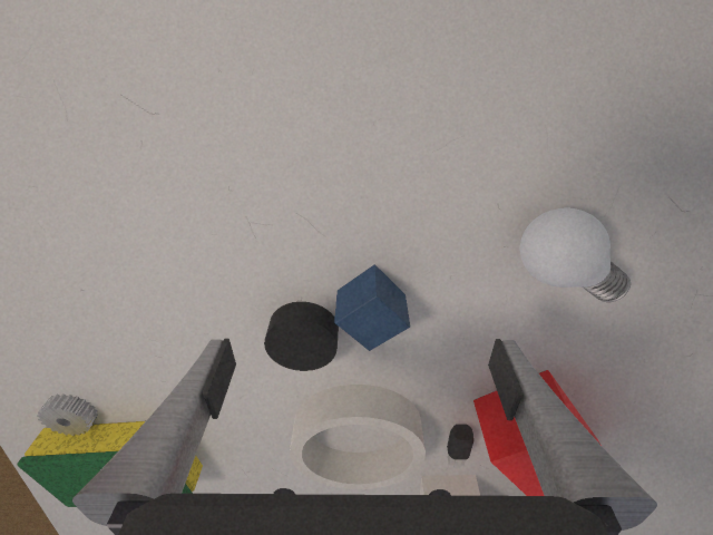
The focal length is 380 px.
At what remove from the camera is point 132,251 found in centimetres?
19.2

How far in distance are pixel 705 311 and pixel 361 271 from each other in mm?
195

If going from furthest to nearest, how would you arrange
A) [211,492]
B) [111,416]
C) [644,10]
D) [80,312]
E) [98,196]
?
[211,492], [111,416], [80,312], [98,196], [644,10]

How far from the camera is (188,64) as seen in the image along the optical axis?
0.143 m

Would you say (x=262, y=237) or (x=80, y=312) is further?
(x=80, y=312)

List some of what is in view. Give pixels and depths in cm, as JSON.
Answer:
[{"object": "plug", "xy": [459, 445], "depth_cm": 26.7}, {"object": "gear", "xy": [67, 415], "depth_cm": 25.5}, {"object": "block", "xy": [371, 309], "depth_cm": 17.8}, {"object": "cap", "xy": [302, 337], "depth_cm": 20.5}, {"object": "bulb", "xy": [573, 254], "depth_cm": 15.2}, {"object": "sponge", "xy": [81, 458], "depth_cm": 25.6}]

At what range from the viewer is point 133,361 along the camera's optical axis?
0.240 meters

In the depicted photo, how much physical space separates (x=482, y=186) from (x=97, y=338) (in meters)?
0.234

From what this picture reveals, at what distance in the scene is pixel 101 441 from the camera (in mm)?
265

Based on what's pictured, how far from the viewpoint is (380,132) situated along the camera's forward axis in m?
0.157

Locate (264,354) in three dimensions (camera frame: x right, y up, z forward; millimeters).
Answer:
(-57, -54, 236)

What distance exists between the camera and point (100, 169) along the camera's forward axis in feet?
0.550

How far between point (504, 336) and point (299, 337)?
0.120 m

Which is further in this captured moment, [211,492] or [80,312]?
[211,492]

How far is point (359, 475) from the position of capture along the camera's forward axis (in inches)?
11.22

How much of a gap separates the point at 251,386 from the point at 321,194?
148mm

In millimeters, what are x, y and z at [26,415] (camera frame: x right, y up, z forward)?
(-239, -107, 274)

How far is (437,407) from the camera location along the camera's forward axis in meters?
0.265
